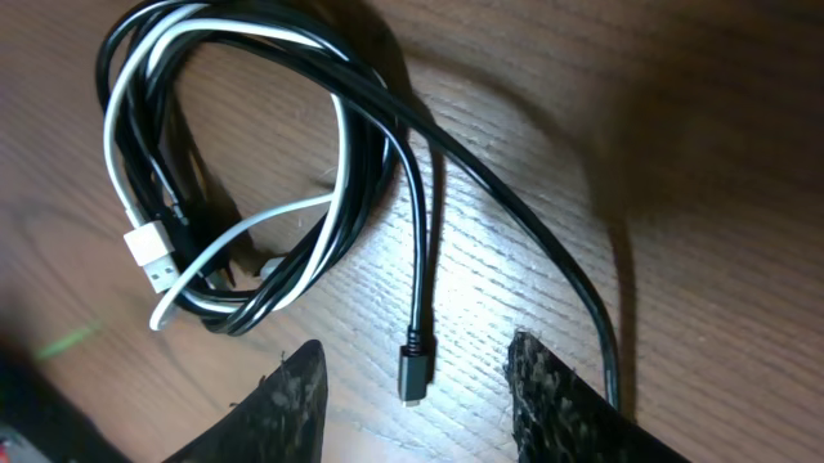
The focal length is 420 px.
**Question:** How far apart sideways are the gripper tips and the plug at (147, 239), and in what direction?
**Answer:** Should be 9.8cm left.

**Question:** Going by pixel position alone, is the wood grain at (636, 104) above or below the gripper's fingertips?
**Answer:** The wood grain at (636, 104) appears above the gripper's fingertips in the photo.

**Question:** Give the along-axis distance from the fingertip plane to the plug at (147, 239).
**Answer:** Roughly 6.7cm.

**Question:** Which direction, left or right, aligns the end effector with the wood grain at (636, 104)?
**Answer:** For the wood grain at (636, 104), it's right.

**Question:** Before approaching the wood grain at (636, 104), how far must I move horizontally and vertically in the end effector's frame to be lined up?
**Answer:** Shift 5.7cm right and 5.7cm up.

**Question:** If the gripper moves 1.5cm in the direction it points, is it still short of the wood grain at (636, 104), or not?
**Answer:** Yes.

